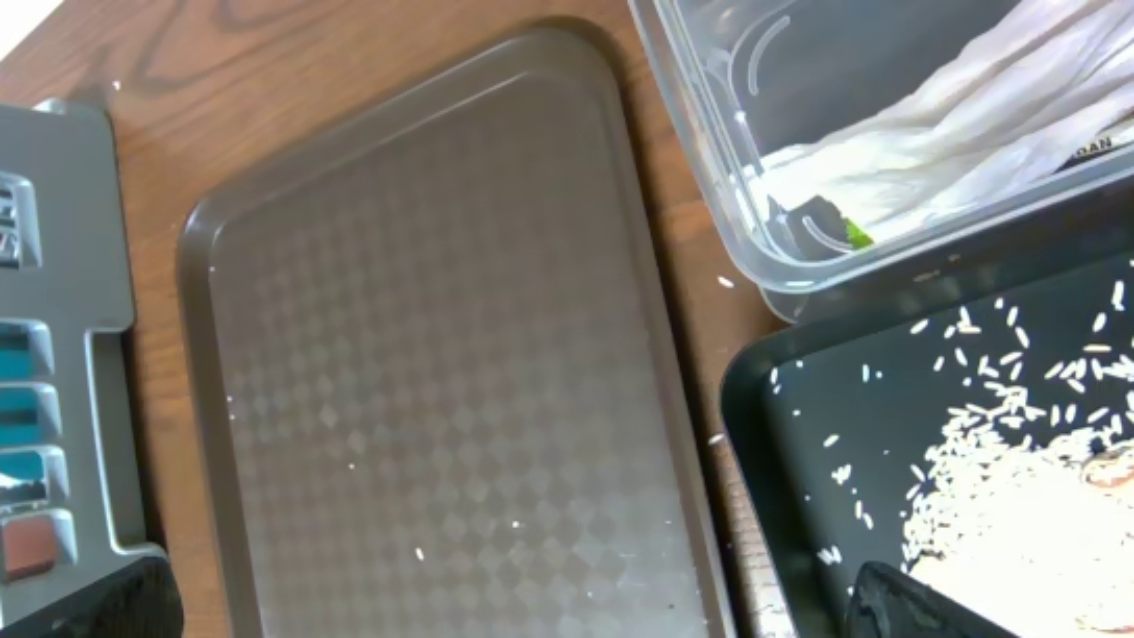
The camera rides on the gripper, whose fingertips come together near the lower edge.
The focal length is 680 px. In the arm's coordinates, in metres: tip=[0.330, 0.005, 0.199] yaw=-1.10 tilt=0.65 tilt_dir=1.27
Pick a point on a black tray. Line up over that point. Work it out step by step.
Black tray: pixel (791, 409)
Spot straight below the gripper: (730, 472)
Offset right in the image ≈ 0.016 m
Offset up in the image ≈ 0.021 m
Image right, in the arm's axes = (cos(yaw), sin(yaw)) = (cos(-1.10), sin(-1.10)) = (0.454, -0.891)
Image up, in the arm's axes = (-sin(yaw), cos(yaw)) = (0.891, 0.454)
Move = offset right × image right + offset up × image up = 0.016 × (0.454, -0.891) + 0.021 × (0.891, 0.454) = (0.026, -0.005) m
Goal = tip + move = (0.330, 0.005) + (0.026, -0.005) = (0.356, 0.000) m
Length of the move = √(0.026² + (-0.005)²) = 0.026 m
Lined up before moving (within 0.02 m)? 0.026 ≥ 0.02, so no
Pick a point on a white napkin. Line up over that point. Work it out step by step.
White napkin: pixel (1012, 94)
Spot straight below the gripper: (730, 472)
Offset right in the image ≈ 0.083 m
Offset up in the image ≈ 0.121 m
Image right, in the arm's axes = (cos(yaw), sin(yaw)) = (cos(-1.10), sin(-1.10)) = (0.454, -0.891)
Image up, in the arm's axes = (-sin(yaw), cos(yaw)) = (0.891, 0.454)
Move = offset right × image right + offset up × image up = 0.083 × (0.454, -0.891) + 0.121 × (0.891, 0.454) = (0.145, -0.019) m
Goal = tip + move = (0.330, 0.005) + (0.145, -0.019) = (0.475, -0.014) m
Length of the move = √(0.145² + (-0.019)²) = 0.146 m
Lined up before moving (within 0.02 m)? 0.146 ≥ 0.02, so no
